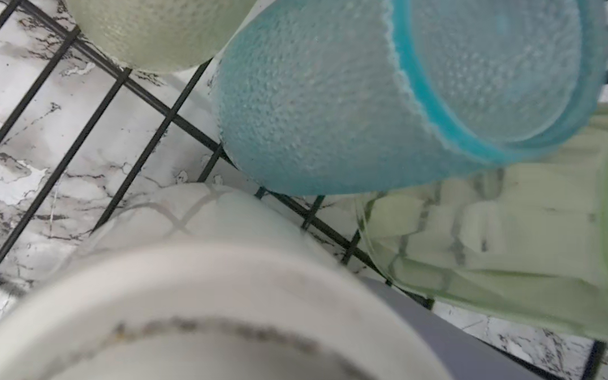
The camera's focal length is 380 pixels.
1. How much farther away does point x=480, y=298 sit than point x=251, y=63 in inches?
1.1 inches.
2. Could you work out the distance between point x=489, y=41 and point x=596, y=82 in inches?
1.0 inches.
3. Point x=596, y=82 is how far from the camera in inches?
3.9 inches.
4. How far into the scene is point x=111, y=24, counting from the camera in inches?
4.2 inches.
